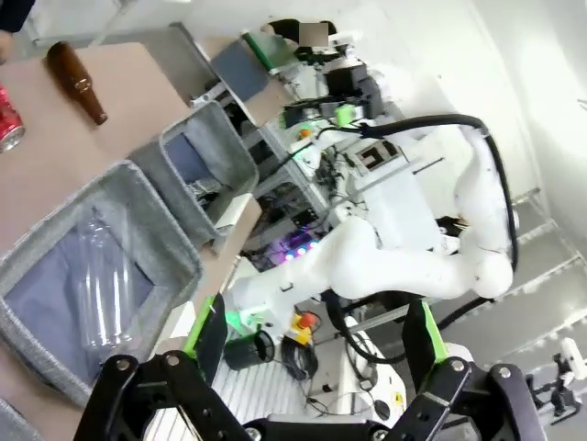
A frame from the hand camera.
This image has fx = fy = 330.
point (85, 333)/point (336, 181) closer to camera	point (85, 333)
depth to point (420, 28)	2.508 m
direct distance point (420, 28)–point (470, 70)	0.622 m
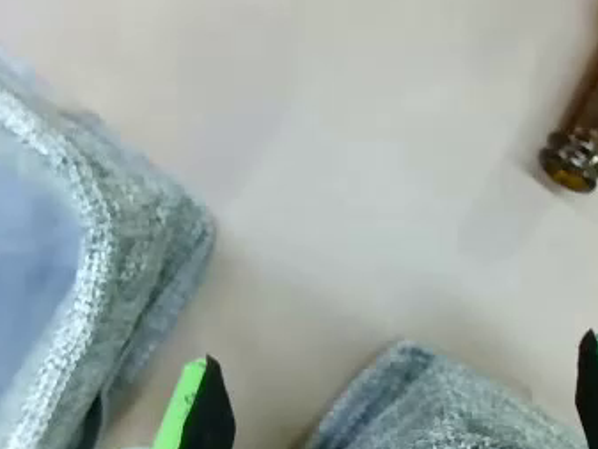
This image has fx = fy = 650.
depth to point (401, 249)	0.202 m
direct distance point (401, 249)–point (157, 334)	0.083 m
